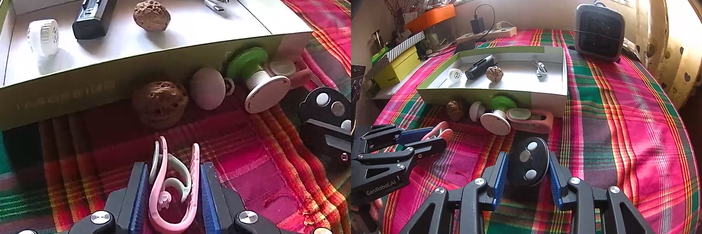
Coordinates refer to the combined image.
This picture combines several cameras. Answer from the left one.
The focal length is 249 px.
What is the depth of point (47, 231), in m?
0.103
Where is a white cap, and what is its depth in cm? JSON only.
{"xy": [44, 37], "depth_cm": 15.6}
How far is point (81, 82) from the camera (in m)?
0.129
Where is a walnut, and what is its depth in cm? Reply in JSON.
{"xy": [152, 14], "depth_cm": 18.2}
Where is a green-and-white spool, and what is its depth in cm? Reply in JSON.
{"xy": [258, 79], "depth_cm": 15.1}
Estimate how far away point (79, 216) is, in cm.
11.1
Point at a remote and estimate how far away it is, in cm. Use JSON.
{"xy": [330, 112], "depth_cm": 14.6}
